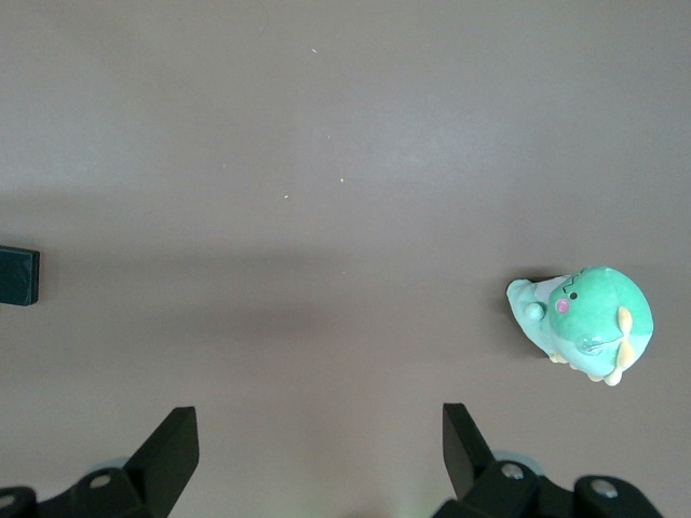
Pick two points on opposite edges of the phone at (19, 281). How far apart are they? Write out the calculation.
Actual span ≈ 8.6 cm
Edge pixels: (19, 248), (19, 305)
Span in the image = 305 − 248 = 57 px
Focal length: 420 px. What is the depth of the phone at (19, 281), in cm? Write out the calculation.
Distance = focal length × actual span / span in the image = 420 × 8.6 / 57 = 63.4 cm
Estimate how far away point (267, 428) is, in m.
0.66
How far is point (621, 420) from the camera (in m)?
0.64
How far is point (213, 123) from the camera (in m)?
0.59
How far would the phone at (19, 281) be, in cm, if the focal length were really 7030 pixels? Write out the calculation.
Distance = focal length × actual span / span in the image = 7030 × 8.6 / 57 = 1060.7 cm
